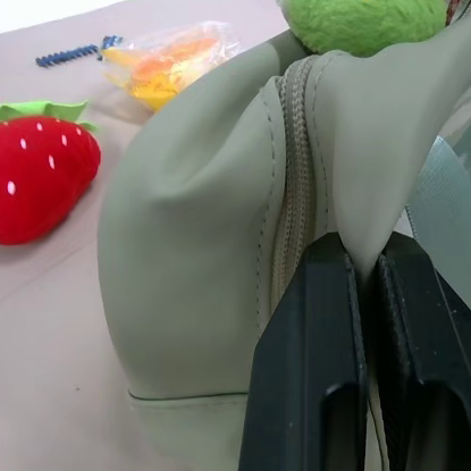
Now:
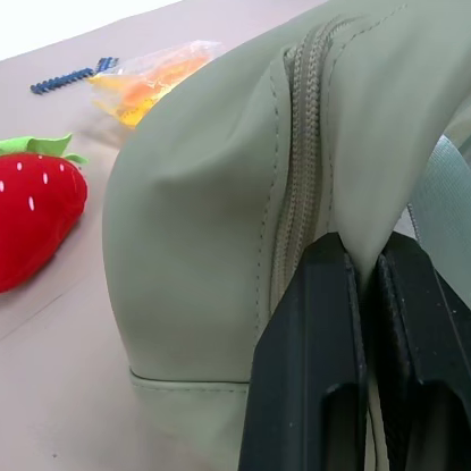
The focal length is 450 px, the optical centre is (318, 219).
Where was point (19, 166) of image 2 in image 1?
[39, 127]
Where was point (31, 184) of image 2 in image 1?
[51, 144]
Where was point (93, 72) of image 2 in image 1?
[98, 48]
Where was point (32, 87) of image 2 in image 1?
[37, 60]
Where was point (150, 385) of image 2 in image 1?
moved
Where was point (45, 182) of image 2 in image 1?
[64, 143]
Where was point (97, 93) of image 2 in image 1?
[107, 66]
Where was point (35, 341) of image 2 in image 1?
[54, 290]
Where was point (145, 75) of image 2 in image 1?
[156, 51]
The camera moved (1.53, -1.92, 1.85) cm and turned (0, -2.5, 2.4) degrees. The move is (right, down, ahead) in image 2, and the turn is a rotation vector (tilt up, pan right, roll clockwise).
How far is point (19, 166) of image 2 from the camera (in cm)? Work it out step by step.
Match in image 1: (39, 127)
Lens distortion: too large to triangulate
Depth by eye ≈ 26.7 cm
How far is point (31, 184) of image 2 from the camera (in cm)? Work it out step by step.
Match in image 1: (51, 144)
Lens distortion: too large to triangulate
Depth by eye ≈ 26.2 cm
